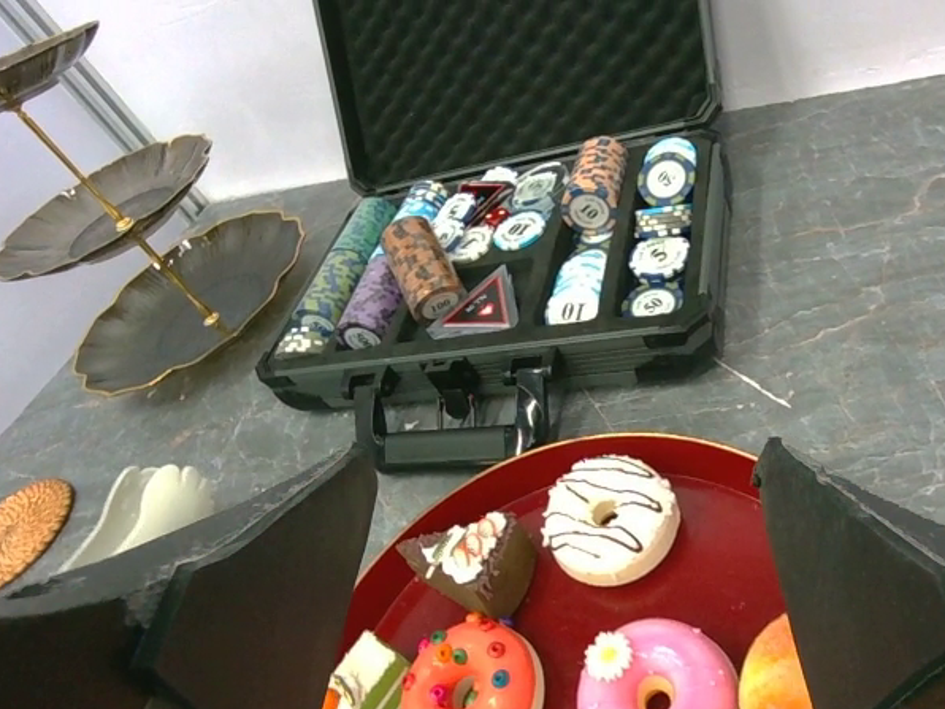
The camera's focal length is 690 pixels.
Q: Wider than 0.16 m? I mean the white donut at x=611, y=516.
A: no
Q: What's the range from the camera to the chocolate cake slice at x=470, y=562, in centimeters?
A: I'd say 33.4 cm.
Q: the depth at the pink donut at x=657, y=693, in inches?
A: The pink donut at x=657, y=693 sits about 11.4 in away.
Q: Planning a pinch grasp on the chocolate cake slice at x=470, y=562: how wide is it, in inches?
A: Somewhere near 2.2 in.
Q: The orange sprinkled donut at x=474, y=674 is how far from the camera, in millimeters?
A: Estimated at 315 mm.
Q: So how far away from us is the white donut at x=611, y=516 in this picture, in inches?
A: Somewhere near 14.1 in.
